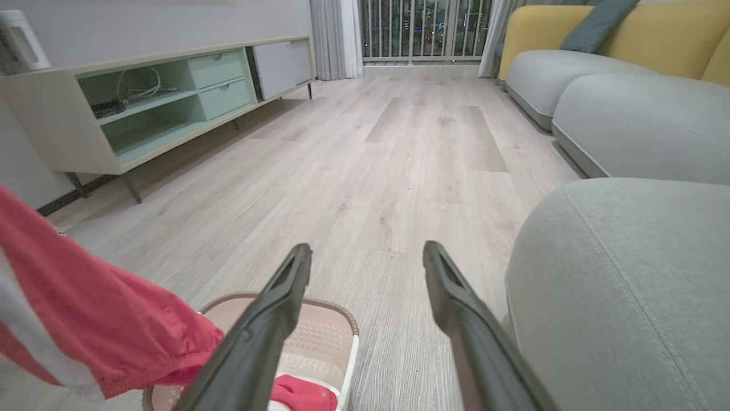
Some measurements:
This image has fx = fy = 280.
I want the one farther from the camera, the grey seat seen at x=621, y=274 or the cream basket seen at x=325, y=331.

cream basket

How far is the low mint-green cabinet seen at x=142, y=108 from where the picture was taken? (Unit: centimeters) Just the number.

115.3

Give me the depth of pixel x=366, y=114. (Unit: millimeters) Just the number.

2259

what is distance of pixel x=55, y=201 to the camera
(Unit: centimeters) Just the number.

121.3

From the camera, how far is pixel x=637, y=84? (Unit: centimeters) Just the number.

101.7

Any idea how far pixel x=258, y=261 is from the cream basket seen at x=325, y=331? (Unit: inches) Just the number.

16.2

